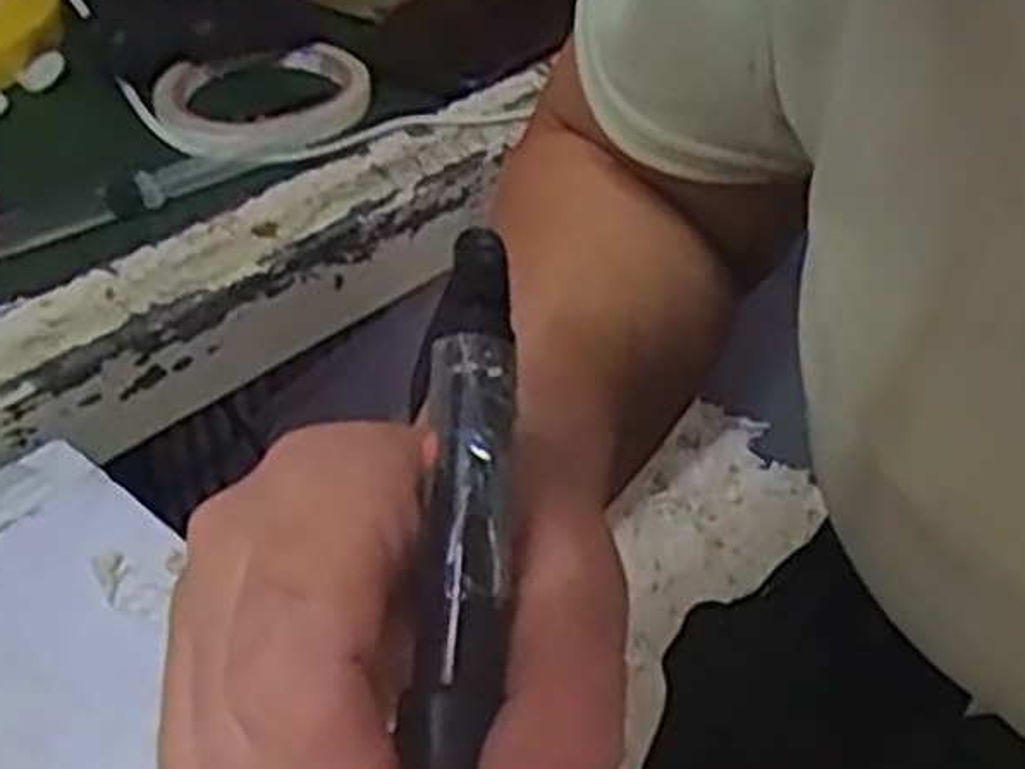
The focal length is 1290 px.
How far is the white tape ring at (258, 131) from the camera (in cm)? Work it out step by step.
Endpoints: (154, 115), (371, 86)
True size ≈ 10.0 cm
Apparent size = √((371 - 154)² + (115 - 86)²) = 219 px
Depth = focal length × true size / apparent size = 1290 × 10.0 / 219 = 58.9 cm
